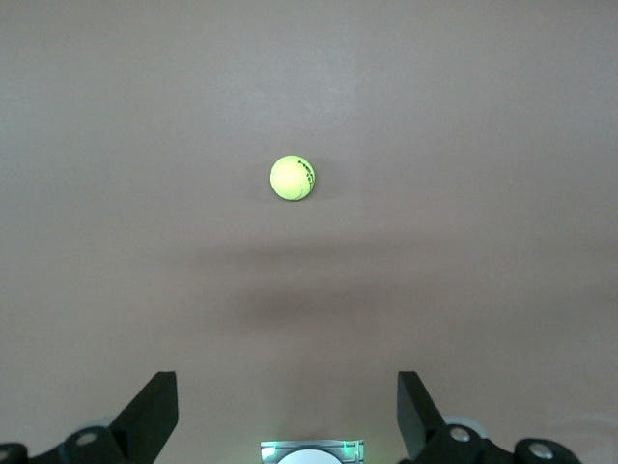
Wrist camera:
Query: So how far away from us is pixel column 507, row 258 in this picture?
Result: 0.617 m.
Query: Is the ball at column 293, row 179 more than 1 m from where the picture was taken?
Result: No.
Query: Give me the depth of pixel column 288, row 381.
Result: 0.665 m.
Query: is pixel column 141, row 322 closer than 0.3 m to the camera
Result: No.
